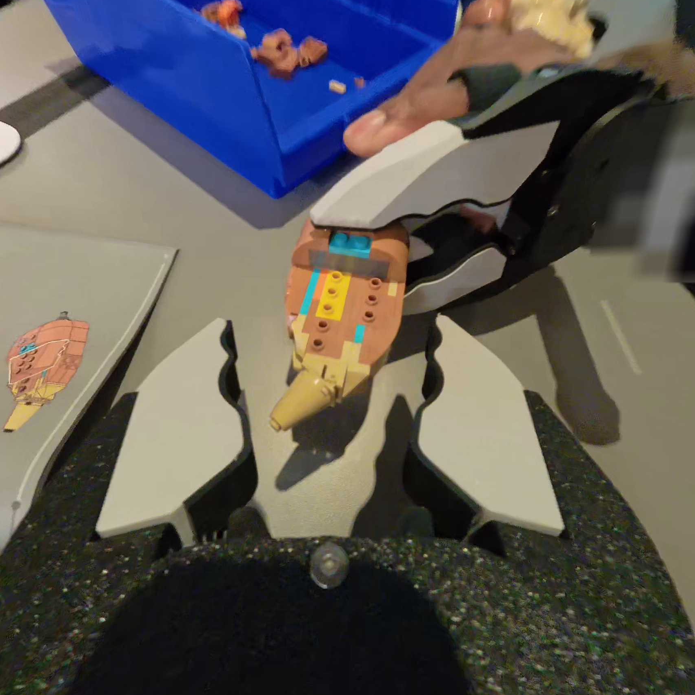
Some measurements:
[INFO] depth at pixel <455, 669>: 4 cm.
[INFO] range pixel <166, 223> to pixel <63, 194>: 8 cm.
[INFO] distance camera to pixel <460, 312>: 22 cm.
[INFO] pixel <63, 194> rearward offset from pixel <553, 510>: 17 cm.
